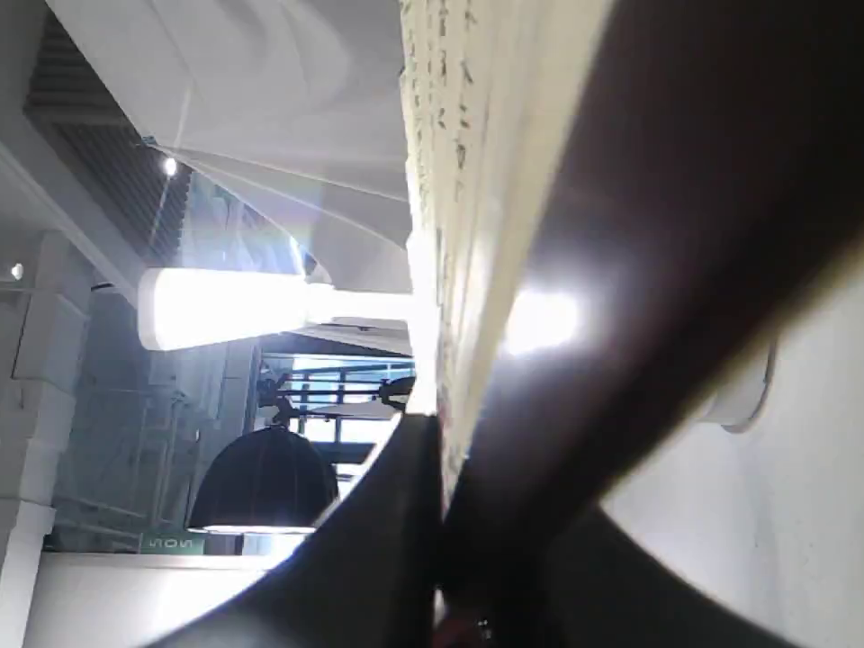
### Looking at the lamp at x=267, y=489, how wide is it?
The span of the lamp at x=267, y=489 from edge to edge is 56.8 cm.

